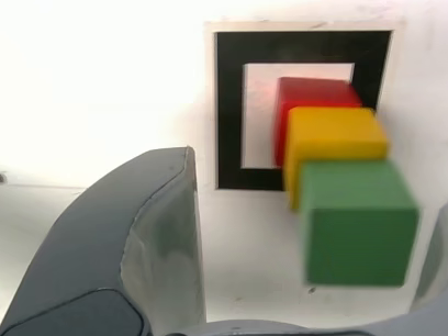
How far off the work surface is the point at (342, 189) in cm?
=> 10.8
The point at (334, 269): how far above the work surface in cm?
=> 12.3
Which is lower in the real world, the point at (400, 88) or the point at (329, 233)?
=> point at (400, 88)
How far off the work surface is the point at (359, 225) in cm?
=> 12.1
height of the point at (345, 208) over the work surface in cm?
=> 12.1
